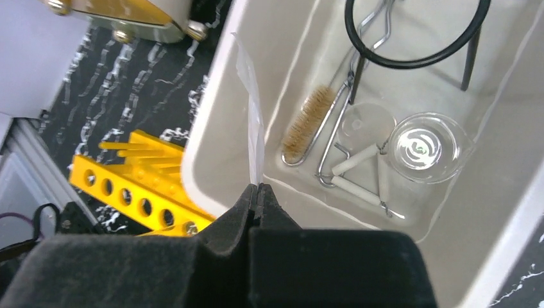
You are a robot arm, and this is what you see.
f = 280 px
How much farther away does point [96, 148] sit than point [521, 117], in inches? 11.4 in
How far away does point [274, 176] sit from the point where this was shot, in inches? 13.3 in
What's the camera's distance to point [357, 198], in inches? 12.1 in
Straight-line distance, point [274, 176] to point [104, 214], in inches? 12.7 in
